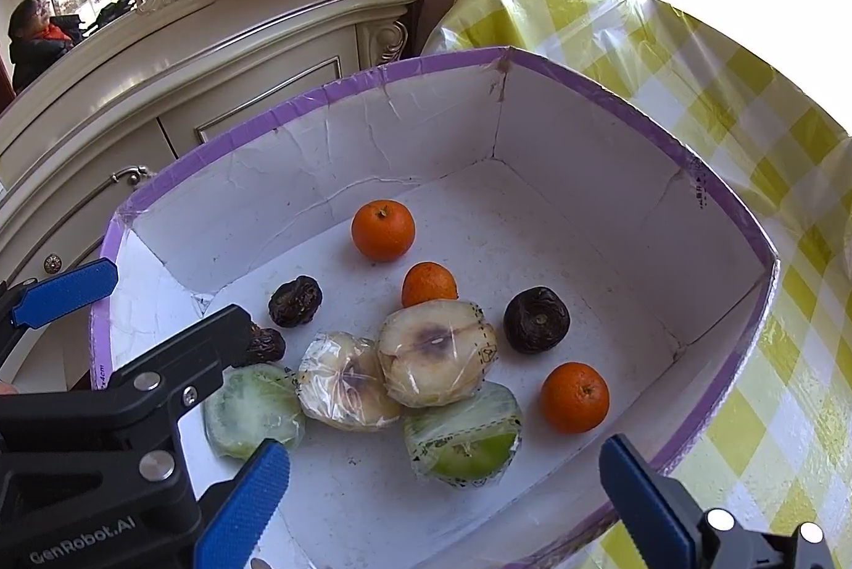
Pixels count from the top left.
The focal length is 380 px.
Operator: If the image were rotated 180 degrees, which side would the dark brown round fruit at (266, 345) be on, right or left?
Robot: right
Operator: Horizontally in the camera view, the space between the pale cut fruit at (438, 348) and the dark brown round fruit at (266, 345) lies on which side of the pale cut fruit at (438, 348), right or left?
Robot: left
